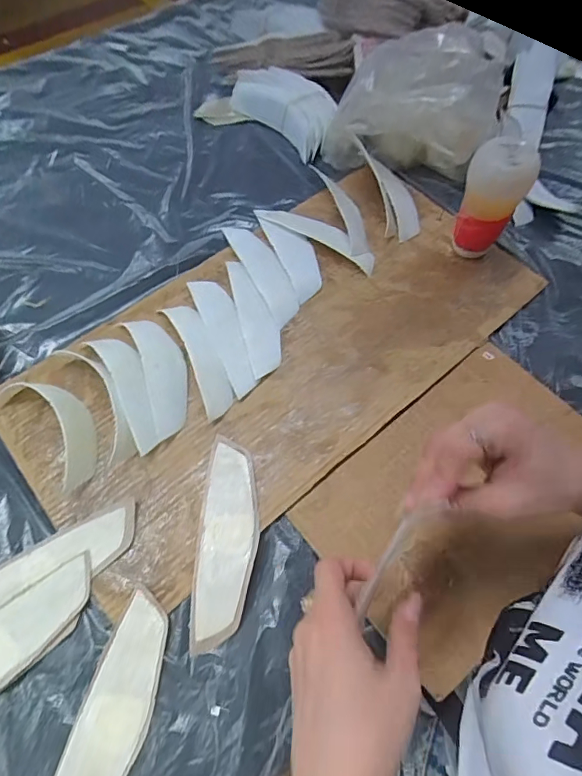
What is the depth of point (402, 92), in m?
0.527
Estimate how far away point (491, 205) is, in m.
0.476
